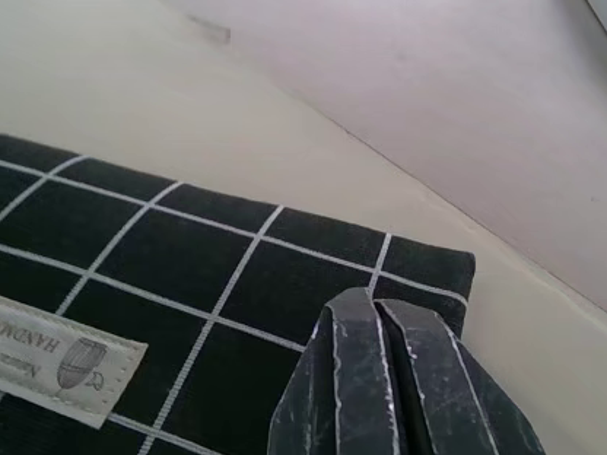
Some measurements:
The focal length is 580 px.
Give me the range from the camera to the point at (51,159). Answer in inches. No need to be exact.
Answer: That's 7 inches.
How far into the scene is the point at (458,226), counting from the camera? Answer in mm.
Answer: 203 millimetres.
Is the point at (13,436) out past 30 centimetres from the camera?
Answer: No
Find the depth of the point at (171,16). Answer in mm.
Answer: Roughly 298 millimetres.
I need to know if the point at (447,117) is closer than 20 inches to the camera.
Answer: Yes
